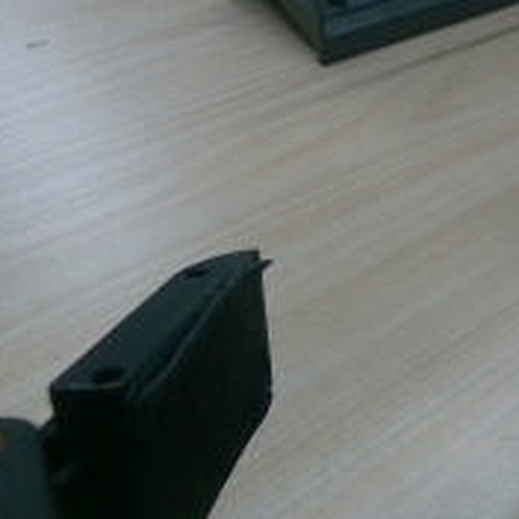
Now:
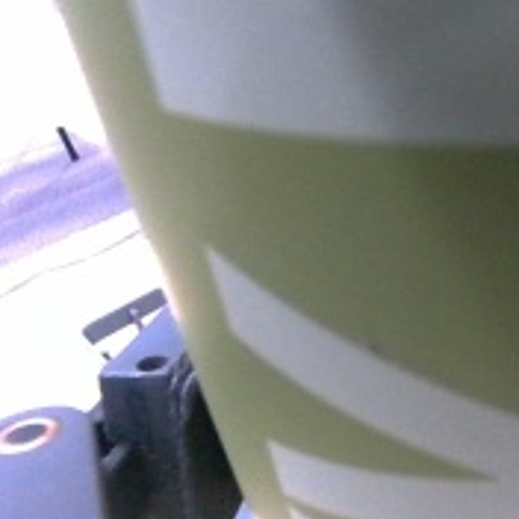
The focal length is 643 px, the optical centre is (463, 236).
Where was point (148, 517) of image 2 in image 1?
on the gripper
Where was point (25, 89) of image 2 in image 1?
out of view
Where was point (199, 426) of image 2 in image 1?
on the gripper
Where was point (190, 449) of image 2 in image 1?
on the gripper
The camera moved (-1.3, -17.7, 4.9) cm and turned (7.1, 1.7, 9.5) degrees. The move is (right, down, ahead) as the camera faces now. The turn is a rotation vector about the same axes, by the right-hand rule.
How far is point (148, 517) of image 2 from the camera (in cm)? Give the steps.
Match in image 1: it moves with the camera, so can't triangulate
Depth ≈ 7.1 cm
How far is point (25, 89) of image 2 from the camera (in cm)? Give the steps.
Match in image 1: out of view, so can't triangulate
Depth ≈ 135.0 cm
